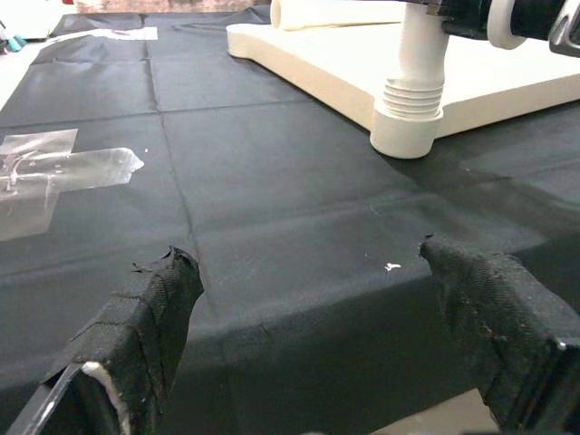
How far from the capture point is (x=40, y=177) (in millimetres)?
284

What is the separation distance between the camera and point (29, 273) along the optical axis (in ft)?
0.691

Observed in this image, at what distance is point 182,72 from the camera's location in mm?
511

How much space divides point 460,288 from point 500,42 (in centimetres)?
21.1

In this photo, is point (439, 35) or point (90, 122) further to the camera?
point (90, 122)

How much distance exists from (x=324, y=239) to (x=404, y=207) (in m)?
0.072

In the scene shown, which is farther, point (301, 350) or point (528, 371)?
point (301, 350)

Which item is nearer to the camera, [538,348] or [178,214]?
[538,348]

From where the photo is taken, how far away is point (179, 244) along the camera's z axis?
0.236m

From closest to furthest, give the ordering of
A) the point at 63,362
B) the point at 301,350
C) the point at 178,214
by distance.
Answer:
the point at 63,362 → the point at 301,350 → the point at 178,214

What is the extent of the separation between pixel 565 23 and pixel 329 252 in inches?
7.05

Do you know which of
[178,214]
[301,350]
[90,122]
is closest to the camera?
[301,350]

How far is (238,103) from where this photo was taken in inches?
16.68

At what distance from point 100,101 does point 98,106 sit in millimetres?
13

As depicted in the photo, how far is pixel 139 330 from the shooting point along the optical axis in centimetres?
7.0

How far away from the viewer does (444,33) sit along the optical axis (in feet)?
0.863

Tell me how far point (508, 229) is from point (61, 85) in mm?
502

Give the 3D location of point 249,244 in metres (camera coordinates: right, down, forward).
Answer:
(-0.028, 0.017, 0.241)

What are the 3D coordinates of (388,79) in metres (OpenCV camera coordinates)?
(0.079, -0.114, 0.302)

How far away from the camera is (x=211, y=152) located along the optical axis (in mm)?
329

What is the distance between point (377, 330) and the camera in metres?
0.214

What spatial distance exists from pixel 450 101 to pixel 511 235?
0.142 meters

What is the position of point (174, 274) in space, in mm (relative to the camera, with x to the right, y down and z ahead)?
(-28, 13, 88)
